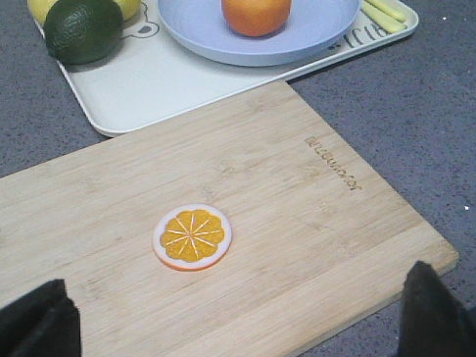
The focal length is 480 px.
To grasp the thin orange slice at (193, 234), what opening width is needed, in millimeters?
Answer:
57 millimeters.
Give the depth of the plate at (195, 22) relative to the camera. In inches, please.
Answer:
22.2 inches.
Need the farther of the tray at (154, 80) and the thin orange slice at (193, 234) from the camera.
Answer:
The tray.
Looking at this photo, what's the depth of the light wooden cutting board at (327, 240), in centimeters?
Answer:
34.8 centimeters.
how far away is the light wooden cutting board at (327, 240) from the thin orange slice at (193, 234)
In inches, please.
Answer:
3.8 inches.
